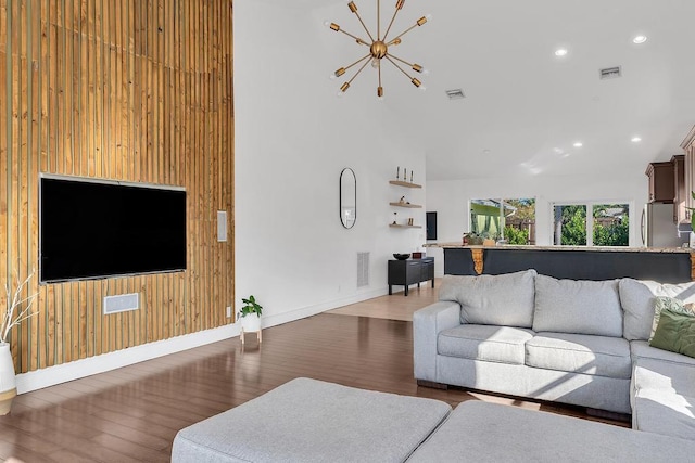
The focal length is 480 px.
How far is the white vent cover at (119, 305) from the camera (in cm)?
435.2
